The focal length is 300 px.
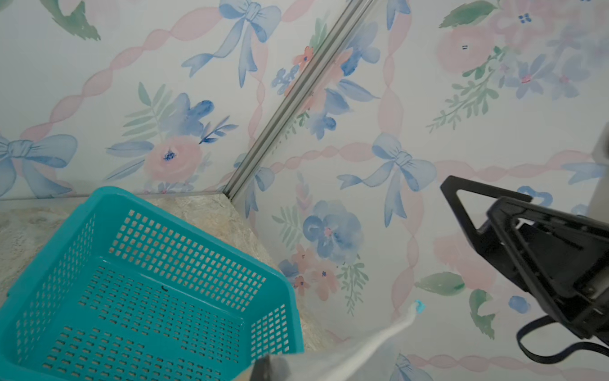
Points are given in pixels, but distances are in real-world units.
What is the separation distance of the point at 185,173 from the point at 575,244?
2.151ft

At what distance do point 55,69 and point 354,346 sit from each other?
0.466 meters

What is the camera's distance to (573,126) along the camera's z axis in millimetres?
558

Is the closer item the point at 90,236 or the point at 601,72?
the point at 90,236

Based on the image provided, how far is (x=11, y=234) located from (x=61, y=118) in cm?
16.5

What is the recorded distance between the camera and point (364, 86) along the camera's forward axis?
2.315ft

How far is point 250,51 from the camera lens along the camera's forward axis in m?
0.577

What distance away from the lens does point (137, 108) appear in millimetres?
478

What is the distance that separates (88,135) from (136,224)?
0.155 meters

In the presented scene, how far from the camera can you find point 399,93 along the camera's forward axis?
0.675 meters

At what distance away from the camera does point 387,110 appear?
2.245ft

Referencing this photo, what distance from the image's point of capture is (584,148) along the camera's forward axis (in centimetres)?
55.2

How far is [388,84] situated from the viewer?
0.683 m

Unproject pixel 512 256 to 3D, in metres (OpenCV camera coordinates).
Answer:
(0.145, 0.044, 0.229)

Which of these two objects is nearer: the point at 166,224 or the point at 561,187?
the point at 166,224

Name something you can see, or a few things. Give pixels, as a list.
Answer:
- small teal slider [418, 308]

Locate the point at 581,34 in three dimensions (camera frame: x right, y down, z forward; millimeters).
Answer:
(447, -236, 552)

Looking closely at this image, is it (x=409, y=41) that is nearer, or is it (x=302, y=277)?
(x=409, y=41)
